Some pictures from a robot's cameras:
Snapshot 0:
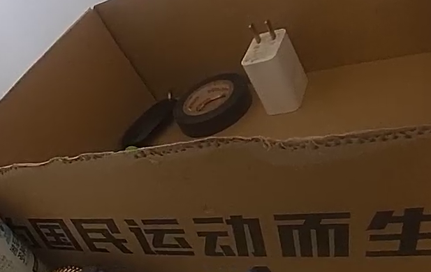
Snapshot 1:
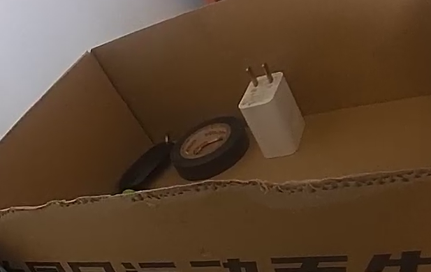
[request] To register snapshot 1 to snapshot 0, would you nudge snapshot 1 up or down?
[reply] up
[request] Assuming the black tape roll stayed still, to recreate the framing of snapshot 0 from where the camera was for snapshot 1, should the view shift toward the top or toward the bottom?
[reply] toward the bottom
